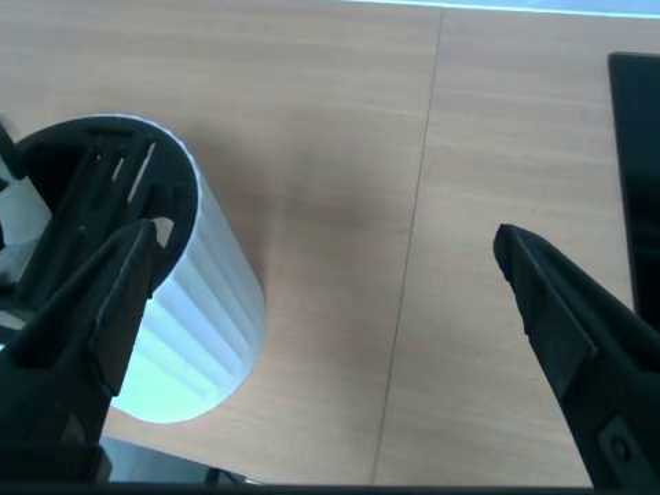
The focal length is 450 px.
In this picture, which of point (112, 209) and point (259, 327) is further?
point (259, 327)

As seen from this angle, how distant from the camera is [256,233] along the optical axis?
0.479 meters

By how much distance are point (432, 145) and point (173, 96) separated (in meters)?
0.343

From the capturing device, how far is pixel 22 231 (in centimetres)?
25.1

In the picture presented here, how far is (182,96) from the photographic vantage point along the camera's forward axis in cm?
58.9

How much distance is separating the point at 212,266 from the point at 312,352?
0.559ft

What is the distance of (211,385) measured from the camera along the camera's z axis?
1.150 feet

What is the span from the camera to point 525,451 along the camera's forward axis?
1.224 feet

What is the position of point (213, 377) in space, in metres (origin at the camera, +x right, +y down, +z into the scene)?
(-0.091, 0.101, 0.345)

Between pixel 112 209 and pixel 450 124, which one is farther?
pixel 450 124

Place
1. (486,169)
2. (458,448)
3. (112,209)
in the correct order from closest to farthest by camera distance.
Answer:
(112,209) → (458,448) → (486,169)

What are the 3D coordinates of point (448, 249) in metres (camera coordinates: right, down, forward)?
(0.120, 0.002, 0.468)

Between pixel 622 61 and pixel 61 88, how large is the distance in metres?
0.723

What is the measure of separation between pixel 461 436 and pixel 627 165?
342mm

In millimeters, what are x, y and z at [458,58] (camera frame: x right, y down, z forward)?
(163, -243, 589)

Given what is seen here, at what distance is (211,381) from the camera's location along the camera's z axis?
34.5 cm

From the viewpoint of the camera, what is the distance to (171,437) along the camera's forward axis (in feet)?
1.257

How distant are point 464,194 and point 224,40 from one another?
41.1cm

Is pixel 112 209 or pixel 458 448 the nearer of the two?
pixel 112 209

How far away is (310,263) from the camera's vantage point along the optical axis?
18.17 inches

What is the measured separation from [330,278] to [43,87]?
0.512 metres

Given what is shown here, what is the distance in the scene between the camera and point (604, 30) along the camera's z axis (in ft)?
1.887

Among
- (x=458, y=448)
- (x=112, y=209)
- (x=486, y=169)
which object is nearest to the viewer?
(x=112, y=209)
